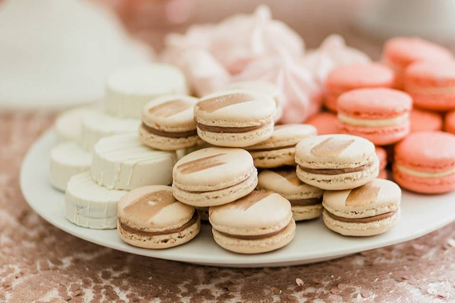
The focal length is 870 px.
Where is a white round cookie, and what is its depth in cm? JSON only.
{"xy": [130, 163], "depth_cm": 50.2}
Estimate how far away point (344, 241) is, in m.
0.473
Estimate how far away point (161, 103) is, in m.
0.520
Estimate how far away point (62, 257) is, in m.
0.512
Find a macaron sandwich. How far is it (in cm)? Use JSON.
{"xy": [336, 161], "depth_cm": 47.1}
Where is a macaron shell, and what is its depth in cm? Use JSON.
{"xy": [256, 243], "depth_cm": 45.8}
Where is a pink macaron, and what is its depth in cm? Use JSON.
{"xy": [375, 114], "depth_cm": 52.6}
